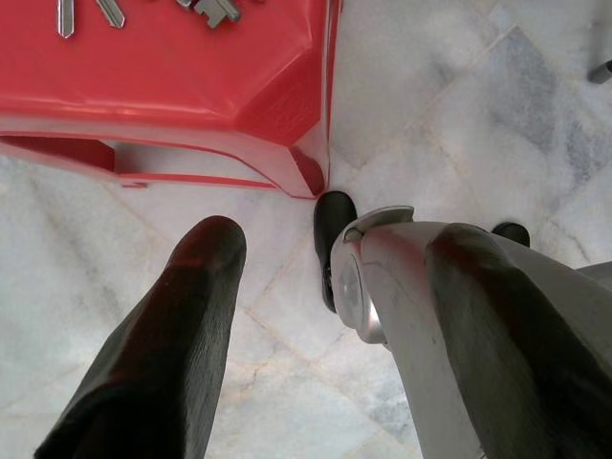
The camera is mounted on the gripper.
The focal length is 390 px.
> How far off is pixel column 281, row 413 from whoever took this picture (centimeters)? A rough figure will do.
The range from the camera to pixel column 281, row 413 is 66 cm.
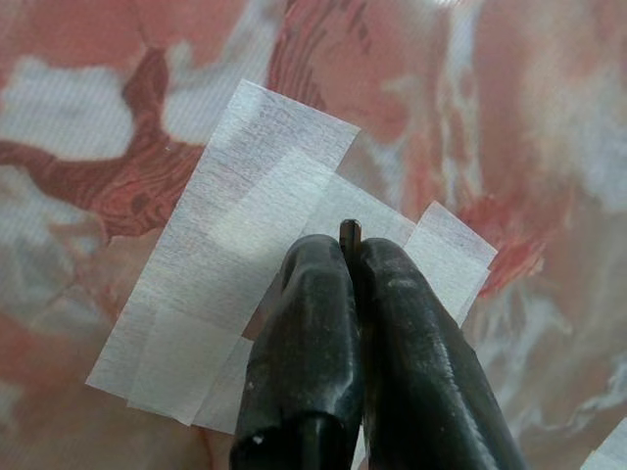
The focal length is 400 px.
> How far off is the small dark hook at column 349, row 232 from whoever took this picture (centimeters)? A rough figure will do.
The range from the camera to the small dark hook at column 349, row 232 is 11 cm.
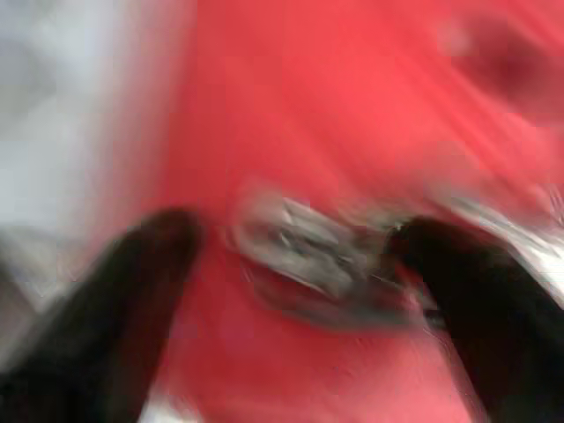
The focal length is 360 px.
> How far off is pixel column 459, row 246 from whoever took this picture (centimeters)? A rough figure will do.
The range from the camera to pixel column 459, row 246 is 7 cm.
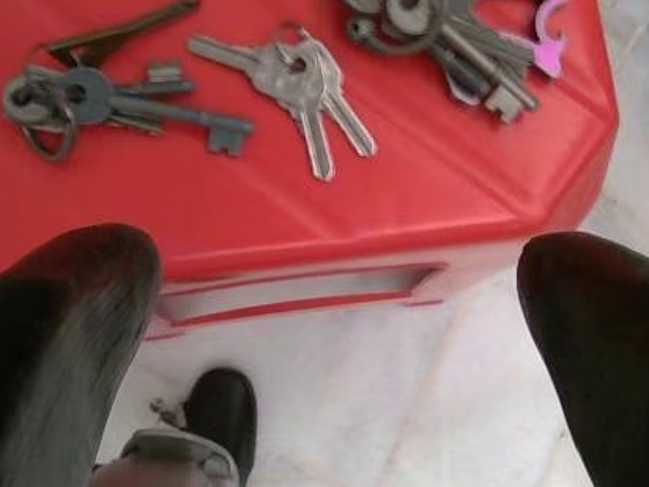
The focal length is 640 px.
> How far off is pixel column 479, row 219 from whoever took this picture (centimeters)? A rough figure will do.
The range from the camera to pixel column 479, row 219 is 23 cm.
